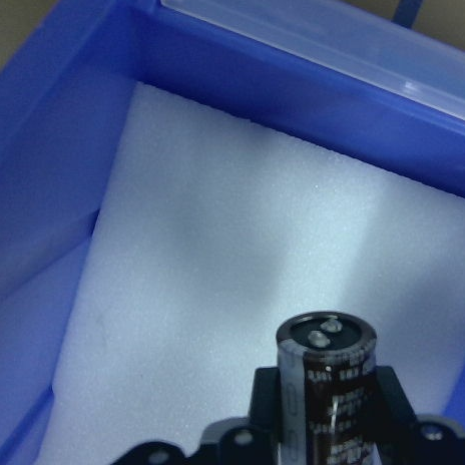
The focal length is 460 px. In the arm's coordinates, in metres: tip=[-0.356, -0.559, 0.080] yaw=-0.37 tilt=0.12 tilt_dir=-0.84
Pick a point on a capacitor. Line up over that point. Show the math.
Capacitor: at (325, 347)
Where the gripper would land: (300, 328)
Offset right in the picture: about -0.005 m (as if seen from straight overhead; perspective puts the point's pixel right of the landing spot)
Offset up in the picture: about 0.030 m (as if seen from straight overhead; perspective puts the point's pixel below the landing spot)
Picture right, in the arm's axes = (cos(yaw), sin(yaw)) = (cos(-0.37), sin(-0.37)) = (0.932, -0.362)
Picture up, in the arm's axes = (-sin(yaw), cos(yaw)) = (0.362, 0.932)
Move = offset right * picture right + offset up * picture up = -0.005 * (0.932, -0.362) + 0.030 * (0.362, 0.932) = (0.006, 0.030) m
New position = tip + move = (-0.356, -0.559) + (0.006, 0.030) = (-0.350, -0.529) m
Length of the move = sqrt(0.006^2 + 0.030^2) = 0.031 m
Lined up already (within 0.02 m)? 0.031 >= 0.02, so no
